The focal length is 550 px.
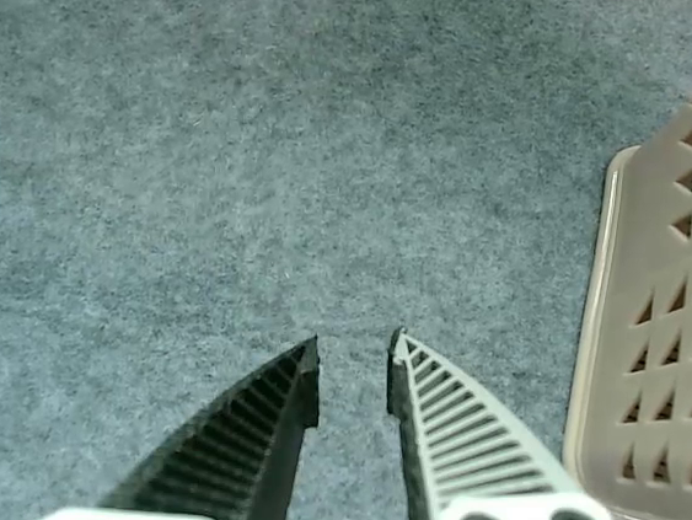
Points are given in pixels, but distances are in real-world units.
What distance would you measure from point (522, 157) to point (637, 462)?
0.403ft

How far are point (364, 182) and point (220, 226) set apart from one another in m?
0.057

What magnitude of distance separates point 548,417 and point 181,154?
0.543ft

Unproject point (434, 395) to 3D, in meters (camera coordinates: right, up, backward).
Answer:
(0.017, -0.026, -0.106)

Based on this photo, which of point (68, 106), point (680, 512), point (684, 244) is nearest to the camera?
point (680, 512)

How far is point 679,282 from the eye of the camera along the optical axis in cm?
15.4

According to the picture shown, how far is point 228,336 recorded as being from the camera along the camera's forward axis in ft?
0.633

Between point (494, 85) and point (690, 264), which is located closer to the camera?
point (690, 264)

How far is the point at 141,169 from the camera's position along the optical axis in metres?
0.212

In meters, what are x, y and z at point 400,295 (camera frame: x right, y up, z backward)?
(0.020, -0.013, -0.202)

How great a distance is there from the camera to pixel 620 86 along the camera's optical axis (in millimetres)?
240

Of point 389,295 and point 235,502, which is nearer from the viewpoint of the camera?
point 235,502

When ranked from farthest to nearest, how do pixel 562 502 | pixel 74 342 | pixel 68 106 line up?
pixel 68 106, pixel 74 342, pixel 562 502

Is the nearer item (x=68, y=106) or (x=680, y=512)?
(x=680, y=512)

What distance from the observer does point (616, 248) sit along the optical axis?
0.203 m

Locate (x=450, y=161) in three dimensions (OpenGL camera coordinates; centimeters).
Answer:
(4.2, 3.9, -22.2)

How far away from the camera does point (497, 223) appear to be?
0.705 ft

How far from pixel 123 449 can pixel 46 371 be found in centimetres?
3.7

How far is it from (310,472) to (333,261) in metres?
0.074

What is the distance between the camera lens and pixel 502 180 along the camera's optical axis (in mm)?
221

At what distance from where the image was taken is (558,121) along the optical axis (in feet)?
0.762

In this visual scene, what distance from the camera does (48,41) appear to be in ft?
0.745

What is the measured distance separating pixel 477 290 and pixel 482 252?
1.5 cm
